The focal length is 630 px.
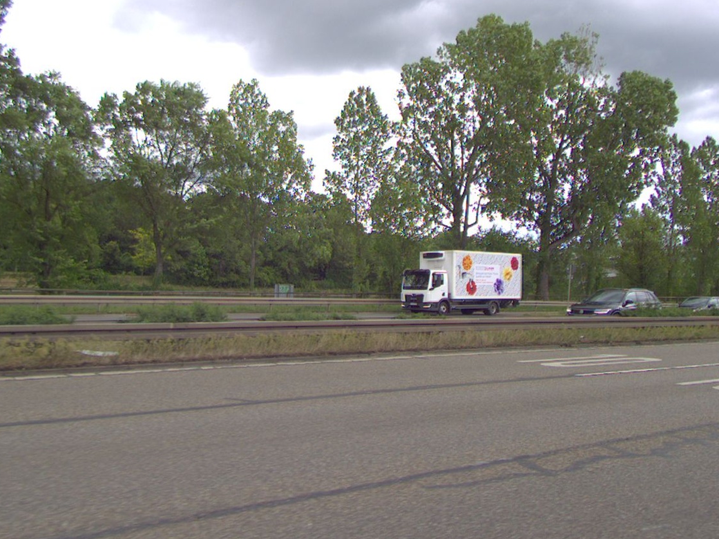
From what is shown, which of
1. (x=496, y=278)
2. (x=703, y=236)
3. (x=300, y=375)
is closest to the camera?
(x=300, y=375)

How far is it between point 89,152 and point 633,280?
61.2 m

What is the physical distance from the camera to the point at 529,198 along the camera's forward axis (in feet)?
198

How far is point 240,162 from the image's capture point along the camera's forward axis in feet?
127

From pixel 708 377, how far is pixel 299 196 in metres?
30.8

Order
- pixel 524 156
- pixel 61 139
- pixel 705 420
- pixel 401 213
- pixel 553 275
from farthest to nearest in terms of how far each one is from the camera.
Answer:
pixel 553 275, pixel 524 156, pixel 401 213, pixel 61 139, pixel 705 420

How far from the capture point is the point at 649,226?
72.4 metres

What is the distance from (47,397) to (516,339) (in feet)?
40.5

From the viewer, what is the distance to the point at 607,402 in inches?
332

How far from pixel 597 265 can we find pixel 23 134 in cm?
5298

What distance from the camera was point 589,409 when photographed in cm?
795

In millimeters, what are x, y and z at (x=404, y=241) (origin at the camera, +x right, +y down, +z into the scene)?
(3347, -2071, 49506)

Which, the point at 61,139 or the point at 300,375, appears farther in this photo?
the point at 61,139

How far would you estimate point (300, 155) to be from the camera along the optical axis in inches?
1600

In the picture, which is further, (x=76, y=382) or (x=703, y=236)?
(x=703, y=236)

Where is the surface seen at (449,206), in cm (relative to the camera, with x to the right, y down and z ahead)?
(710, -487, 5288)

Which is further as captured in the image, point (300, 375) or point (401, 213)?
point (401, 213)

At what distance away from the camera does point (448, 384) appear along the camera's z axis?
9439mm

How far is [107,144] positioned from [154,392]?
92.2ft

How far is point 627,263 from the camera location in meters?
75.2

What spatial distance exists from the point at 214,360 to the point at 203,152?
27381 millimetres

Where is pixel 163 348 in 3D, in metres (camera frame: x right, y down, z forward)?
(-3.57, 1.38, 11.23)

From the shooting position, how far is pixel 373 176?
47047 mm
